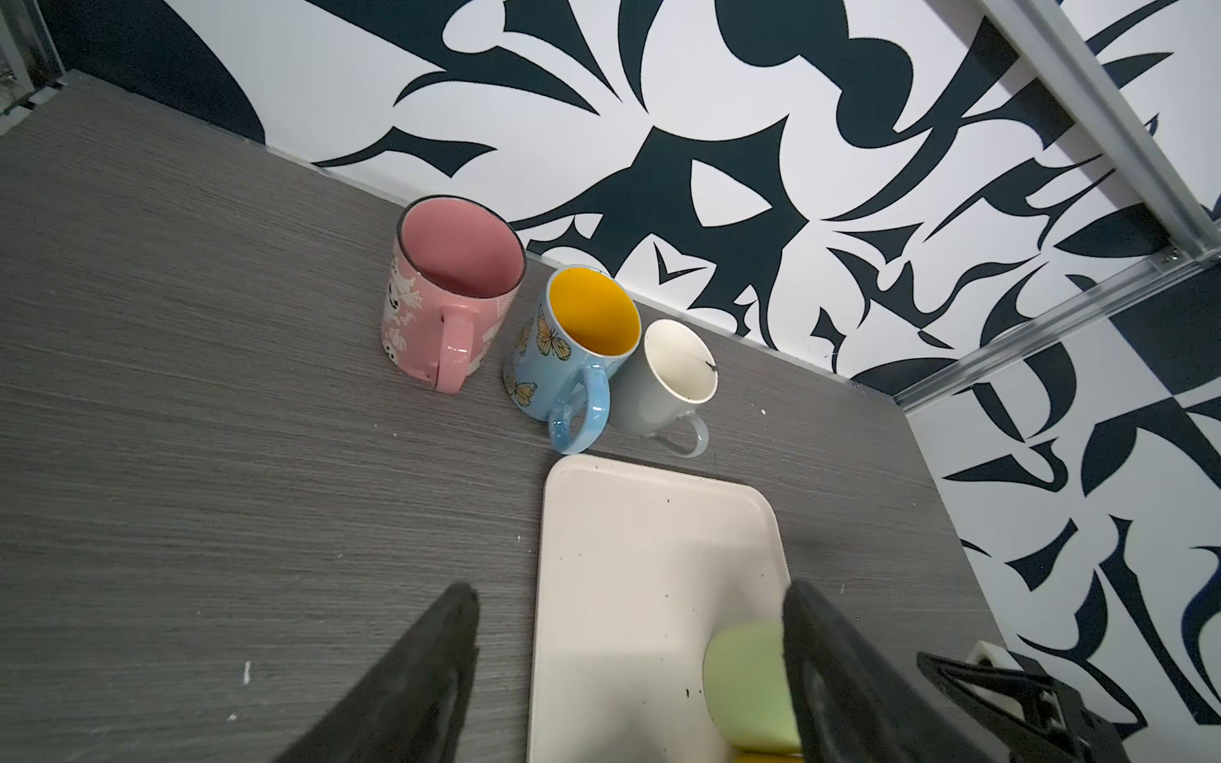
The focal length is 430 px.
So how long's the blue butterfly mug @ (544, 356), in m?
0.129 m.
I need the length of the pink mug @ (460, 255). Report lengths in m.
0.136 m.
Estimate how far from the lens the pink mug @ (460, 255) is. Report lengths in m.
0.339 m.
